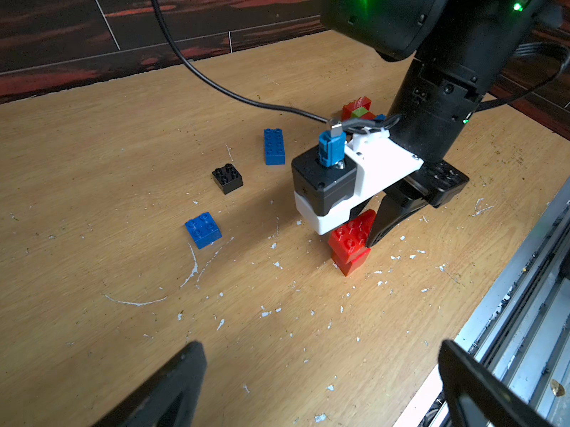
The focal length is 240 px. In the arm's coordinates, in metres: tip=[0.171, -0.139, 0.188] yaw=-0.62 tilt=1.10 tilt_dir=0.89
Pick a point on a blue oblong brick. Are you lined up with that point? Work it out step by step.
Blue oblong brick: at (273, 146)
Where the gripper would land if it went straight down: (292, 381)
Offset right in the image: about -0.049 m
Offset up in the image: about 0.306 m
Image right, in the arm's axes = (cos(yaw), sin(yaw)) = (cos(-0.62), sin(-0.62)) = (0.814, -0.581)
Image up, in the arm's axes = (-sin(yaw), cos(yaw)) = (0.581, 0.814)
Move = offset right * image right + offset up * image up = -0.049 * (0.814, -0.581) + 0.306 * (0.581, 0.814) = (0.138, 0.278) m
New position = tip + move = (0.171, -0.139) + (0.138, 0.278) = (0.309, 0.139) m
Distance to move = sqrt(0.138^2 + 0.278^2) = 0.310 m
Lined up (within 0.02 m)? 0.310 >= 0.02, so no
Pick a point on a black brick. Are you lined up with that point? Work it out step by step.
Black brick: at (228, 178)
Where the gripper would land if it went straight down: (292, 381)
Offset right in the image: about -0.107 m
Offset up in the image: about 0.233 m
Image right, in the arm's axes = (cos(yaw), sin(yaw)) = (cos(-0.62), sin(-0.62)) = (0.814, -0.581)
Image up, in the arm's axes = (-sin(yaw), cos(yaw)) = (0.581, 0.814)
Move = offset right * image right + offset up * image up = -0.107 * (0.814, -0.581) + 0.233 * (0.581, 0.814) = (0.048, 0.252) m
New position = tip + move = (0.171, -0.139) + (0.048, 0.252) = (0.219, 0.113) m
Distance to move = sqrt(0.048^2 + 0.252^2) = 0.257 m
Lined up (within 0.02 m)? 0.257 >= 0.02, so no
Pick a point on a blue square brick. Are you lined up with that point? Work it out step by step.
Blue square brick: at (203, 230)
Where the gripper would land if it went straight down: (292, 381)
Offset right in the image: about -0.121 m
Offset up in the image: about 0.148 m
Image right, in the arm's axes = (cos(yaw), sin(yaw)) = (cos(-0.62), sin(-0.62)) = (0.814, -0.581)
Image up, in the arm's axes = (-sin(yaw), cos(yaw)) = (0.581, 0.814)
Move = offset right * image right + offset up * image up = -0.121 * (0.814, -0.581) + 0.148 * (0.581, 0.814) = (-0.013, 0.191) m
New position = tip + move = (0.171, -0.139) + (-0.013, 0.191) = (0.158, 0.052) m
Distance to move = sqrt((-0.013)^2 + 0.191^2) = 0.191 m
Lined up (within 0.02 m)? 0.191 >= 0.02, so no
